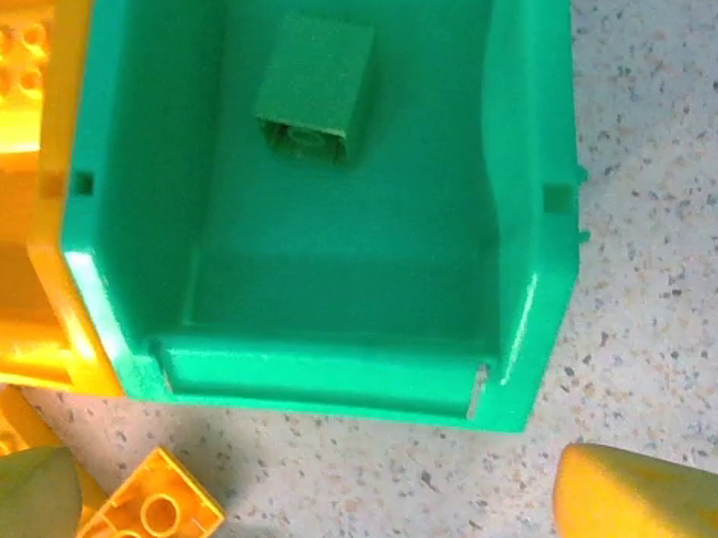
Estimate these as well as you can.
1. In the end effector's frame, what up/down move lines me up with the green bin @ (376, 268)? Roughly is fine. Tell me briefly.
It's 25 mm down in the gripper's frame.
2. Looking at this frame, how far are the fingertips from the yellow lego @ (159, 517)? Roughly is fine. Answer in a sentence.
The gap between the jaw tips and the yellow lego @ (159, 517) is about 122 mm.
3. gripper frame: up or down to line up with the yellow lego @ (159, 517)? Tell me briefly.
Go down.
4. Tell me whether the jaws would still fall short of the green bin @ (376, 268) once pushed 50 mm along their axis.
Yes.
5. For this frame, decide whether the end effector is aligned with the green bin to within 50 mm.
Yes.
